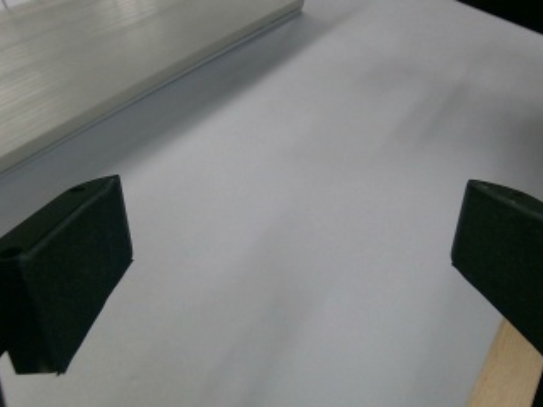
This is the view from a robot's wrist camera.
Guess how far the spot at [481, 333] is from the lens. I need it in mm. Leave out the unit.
195
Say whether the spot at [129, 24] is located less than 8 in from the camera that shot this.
nope
